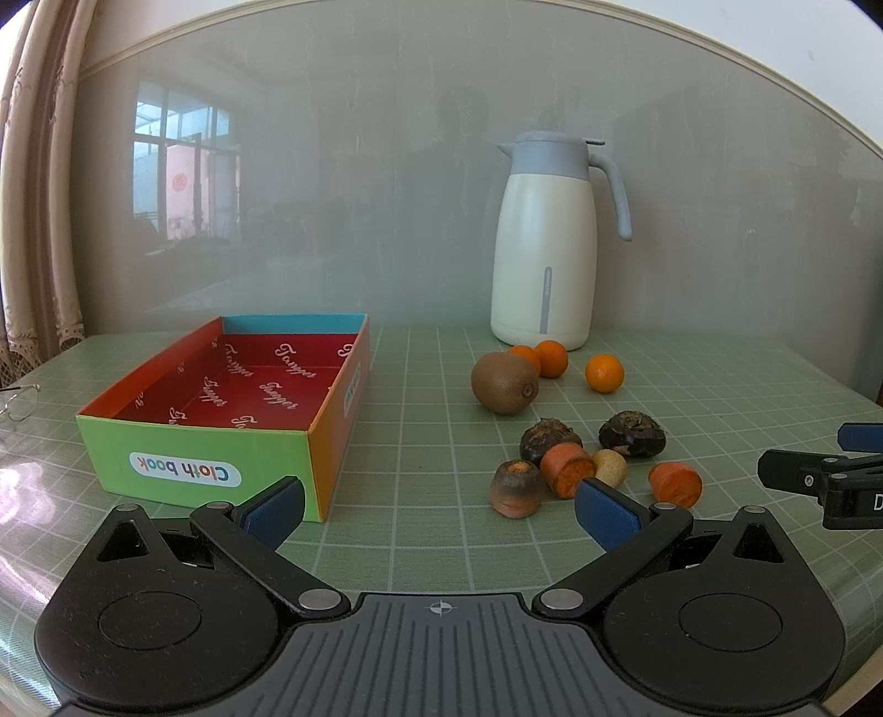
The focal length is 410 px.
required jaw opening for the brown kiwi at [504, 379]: 0.055 m.
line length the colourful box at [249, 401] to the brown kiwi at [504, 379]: 0.223 m.
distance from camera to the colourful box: 0.342 m.
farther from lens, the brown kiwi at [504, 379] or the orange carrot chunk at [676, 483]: The brown kiwi.
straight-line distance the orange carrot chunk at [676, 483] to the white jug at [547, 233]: 0.326 m.
